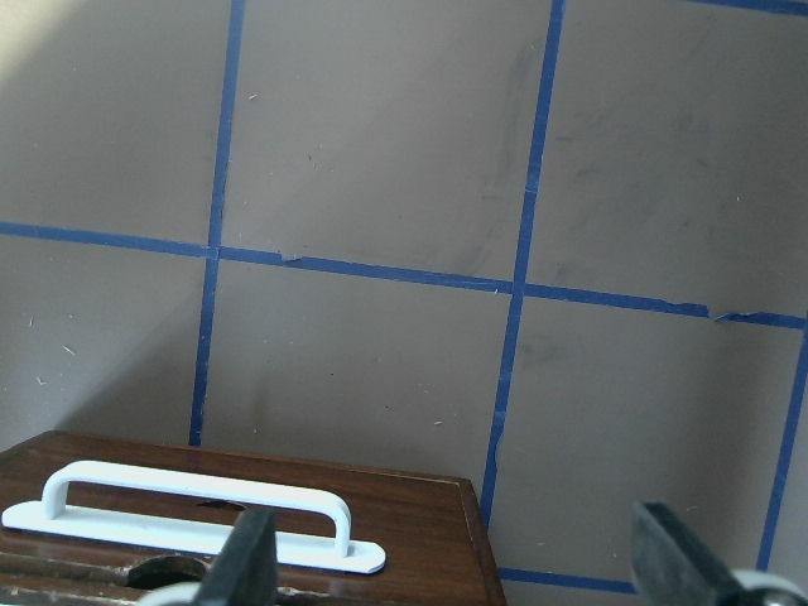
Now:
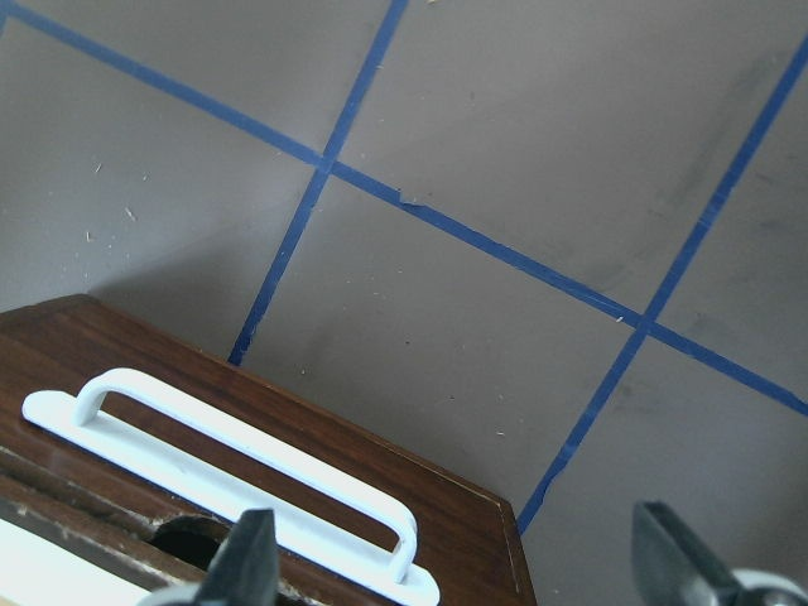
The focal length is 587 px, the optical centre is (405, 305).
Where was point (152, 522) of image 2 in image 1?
[122, 569]
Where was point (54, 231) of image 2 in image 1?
[11, 386]
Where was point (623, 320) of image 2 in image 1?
[498, 291]
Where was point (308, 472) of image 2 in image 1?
[242, 491]
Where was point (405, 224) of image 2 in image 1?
[294, 277]
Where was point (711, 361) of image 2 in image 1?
[584, 299]
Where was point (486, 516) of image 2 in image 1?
[444, 496]
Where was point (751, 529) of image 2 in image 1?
[681, 428]
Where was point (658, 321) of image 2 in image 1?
[527, 281]
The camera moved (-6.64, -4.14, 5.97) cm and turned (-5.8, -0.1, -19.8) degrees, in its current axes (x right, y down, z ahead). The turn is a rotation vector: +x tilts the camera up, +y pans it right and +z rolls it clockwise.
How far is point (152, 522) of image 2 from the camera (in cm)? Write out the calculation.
Match in image 1: (122, 569)
Lens distortion: small
Without the rotation = (122, 569) rotated by (5.8, 0.1, 19.8) degrees = (71, 395)
Parallax in y = 395 - 522 = -127 px
Pixels from centre = 395 - 305 = 90 px
Depth = (focal length * move down - pixels from centre * move ahead) / parallax = (587 * (-4.14) - 90 * 5.97) / (-127) = (-2430.18 - 537.3) / (-127) = -2967.48 / (-127) = 23.4 cm
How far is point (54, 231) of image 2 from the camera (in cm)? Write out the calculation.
Match in image 1: (11, 386)
Lens distortion: small
Without the rotation = (11, 386) rotated by (5.8, 0.1, 19.8) degrees = (17, 189)
Parallax in y = 189 - 231 = -42 px
Pixels from centre = 189 - 305 = -116 px
Depth = (focal length * move down - pixels from centre * move ahead) / parallax = (587 * (-4.14) - (-116) * 5.97) / (-42) = (-2430.18 - (-692.52)) / (-42) = -1737.66 / (-42) = 41.4 cm
